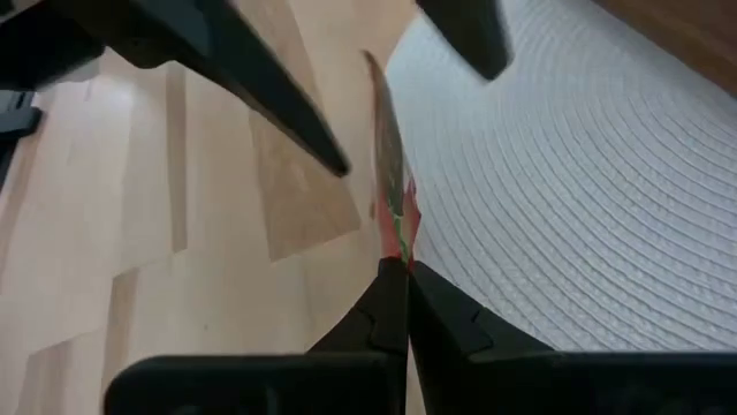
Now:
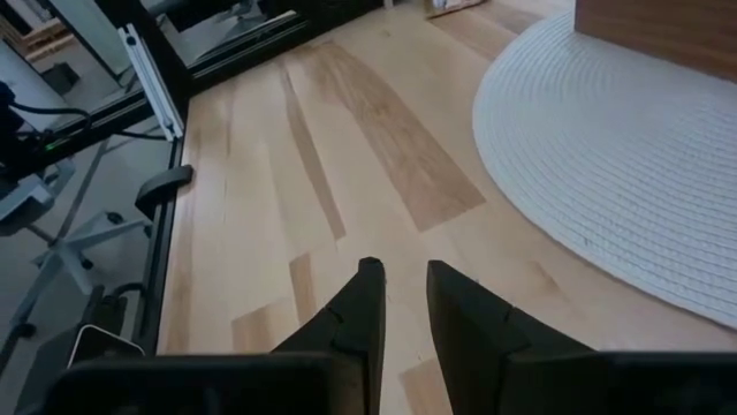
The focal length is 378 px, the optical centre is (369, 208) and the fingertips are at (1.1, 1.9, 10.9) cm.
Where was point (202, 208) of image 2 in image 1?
[39, 171]
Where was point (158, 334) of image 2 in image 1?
out of view
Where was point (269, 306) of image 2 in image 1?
[76, 339]
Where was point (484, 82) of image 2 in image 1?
[404, 39]
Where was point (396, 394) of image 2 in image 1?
out of view
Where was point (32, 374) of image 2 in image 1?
out of view
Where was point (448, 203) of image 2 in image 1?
[316, 222]
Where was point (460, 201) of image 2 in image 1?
[331, 223]
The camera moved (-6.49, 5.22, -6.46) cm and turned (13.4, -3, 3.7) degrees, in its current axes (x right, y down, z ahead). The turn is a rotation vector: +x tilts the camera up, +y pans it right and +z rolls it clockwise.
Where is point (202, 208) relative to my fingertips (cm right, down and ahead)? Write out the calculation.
Same point in image 1: (39, 171)
Lens distortion: small
Corrected for the turn = (39, 171) rotated by (-13.4, 3, -3.7) degrees = (70, 280)
Disparity in x = 70 − 202 = -132 px
Pixels from centre = 70 − 369 = -299 px
Depth = (focal length × move right − pixels from centre × move ahead) / disparity = (378 × (-6.49) − (-299) × (-6.46)) / (-132) = (-2453.22 − 1931.54) / (-132) = -4384.76 / (-132) = 33.2 cm
Right of the camera ≈ -14.8 cm
Down from the camera ≈ -0.1 cm
Offset = (right, down, depth) − fingertips = (-14.8, -0.1, 33.2) − (1.1, 1.9, 10.9) = (-15.9, -2.0, 22.3) cm
If I closed now, would that point be between the fingertips? no
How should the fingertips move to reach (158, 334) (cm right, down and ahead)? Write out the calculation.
Same point in image 1: out of view, so can't triangulate
Estimated depth ≈ 24.4 cm
Right of the camera ≈ -13.8 cm
Down from the camera ≈ 8.2 cm
Offset = (right, down, depth) − fingertips = (-13.8, 8.2, 24.4) − (1.1, 1.9, 10.9) = (-14.9, 6.3, 13.5) cm
If I closed now, would that point be between the fingertips? no
